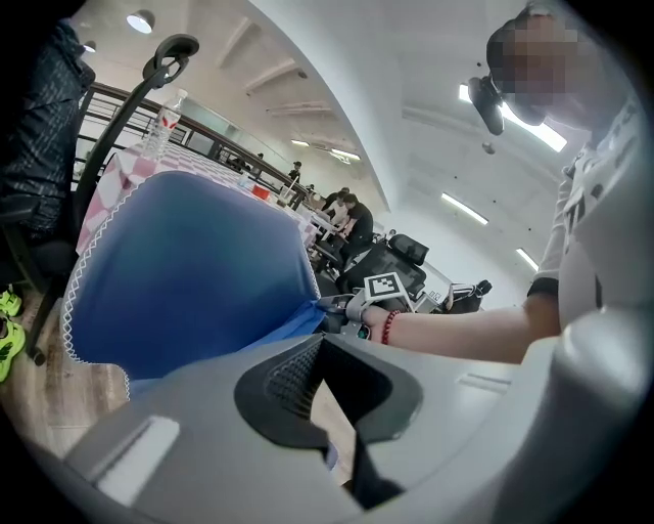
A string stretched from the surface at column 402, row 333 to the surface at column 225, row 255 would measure 29.5 cm.
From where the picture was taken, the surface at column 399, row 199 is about 413.4 cm away.
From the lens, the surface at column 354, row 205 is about 261.0 cm away.
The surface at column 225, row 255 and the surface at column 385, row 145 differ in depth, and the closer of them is the surface at column 225, row 255.
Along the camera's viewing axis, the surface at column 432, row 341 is 18.4 cm out.
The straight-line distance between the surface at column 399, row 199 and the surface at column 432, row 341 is 487.4 cm.
